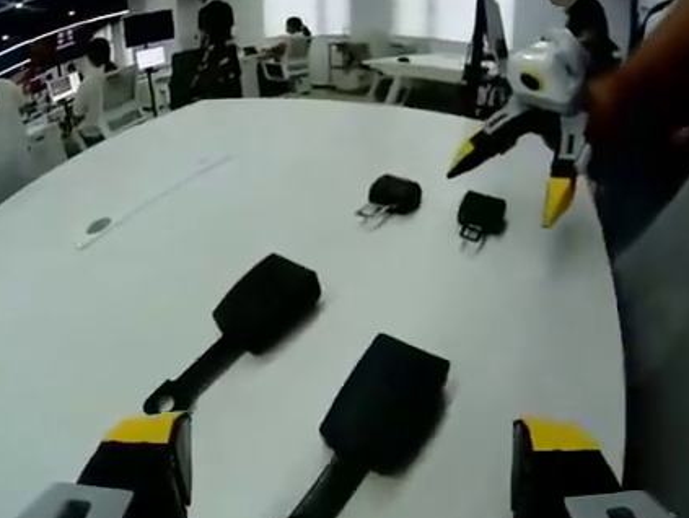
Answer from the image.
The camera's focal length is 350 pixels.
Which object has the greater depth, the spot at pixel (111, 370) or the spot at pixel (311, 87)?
spot at pixel (311, 87)
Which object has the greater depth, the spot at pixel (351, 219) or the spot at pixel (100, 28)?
spot at pixel (100, 28)
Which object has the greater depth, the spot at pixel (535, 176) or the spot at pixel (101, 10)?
spot at pixel (101, 10)
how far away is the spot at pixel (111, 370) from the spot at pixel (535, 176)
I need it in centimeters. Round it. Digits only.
57
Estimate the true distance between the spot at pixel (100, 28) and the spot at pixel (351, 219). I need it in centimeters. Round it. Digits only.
656
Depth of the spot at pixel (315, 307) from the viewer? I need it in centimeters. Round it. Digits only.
27
